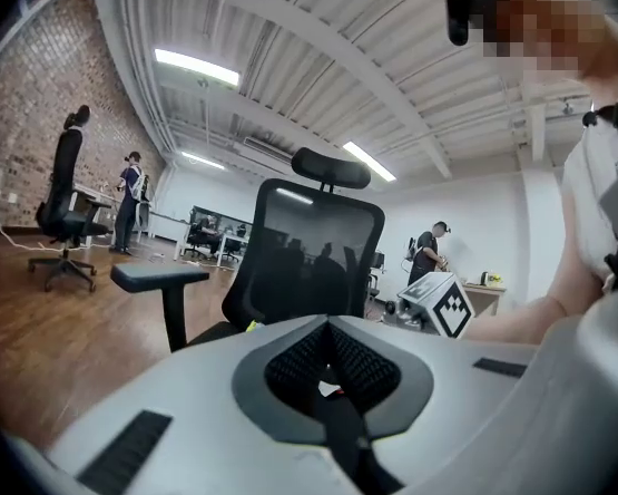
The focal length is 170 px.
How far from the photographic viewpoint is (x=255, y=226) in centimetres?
59.1

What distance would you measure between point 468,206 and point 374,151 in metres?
2.12

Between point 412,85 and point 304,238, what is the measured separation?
7.876ft

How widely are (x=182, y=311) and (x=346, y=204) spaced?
25.80 inches

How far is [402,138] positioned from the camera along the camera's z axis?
7.631 feet

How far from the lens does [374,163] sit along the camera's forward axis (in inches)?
97.47

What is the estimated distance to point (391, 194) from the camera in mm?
3744

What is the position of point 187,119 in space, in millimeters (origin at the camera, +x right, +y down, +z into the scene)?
(-2780, -2746, 2752)

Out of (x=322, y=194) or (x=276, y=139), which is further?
(x=276, y=139)

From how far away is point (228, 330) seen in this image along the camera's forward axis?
1.587ft

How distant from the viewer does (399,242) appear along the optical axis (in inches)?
133.63

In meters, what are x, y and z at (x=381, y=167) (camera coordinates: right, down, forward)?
(1.235, -1.364, 2.555)

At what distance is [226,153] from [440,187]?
500.7cm

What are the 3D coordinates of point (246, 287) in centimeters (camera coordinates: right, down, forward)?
(-20.4, 13.1, 53.9)

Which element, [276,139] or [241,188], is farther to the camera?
[241,188]

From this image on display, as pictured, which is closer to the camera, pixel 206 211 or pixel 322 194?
pixel 322 194

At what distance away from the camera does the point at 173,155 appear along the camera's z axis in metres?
3.50

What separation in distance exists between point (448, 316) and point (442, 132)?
9.651 ft

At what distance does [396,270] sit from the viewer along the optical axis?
10.884 feet

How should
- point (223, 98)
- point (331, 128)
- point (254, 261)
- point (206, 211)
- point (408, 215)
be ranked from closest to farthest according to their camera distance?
point (254, 261), point (223, 98), point (331, 128), point (408, 215), point (206, 211)

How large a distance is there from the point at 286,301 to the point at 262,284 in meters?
0.10

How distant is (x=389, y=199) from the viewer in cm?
378.9

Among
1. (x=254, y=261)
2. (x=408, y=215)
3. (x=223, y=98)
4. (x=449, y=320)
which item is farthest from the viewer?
(x=408, y=215)
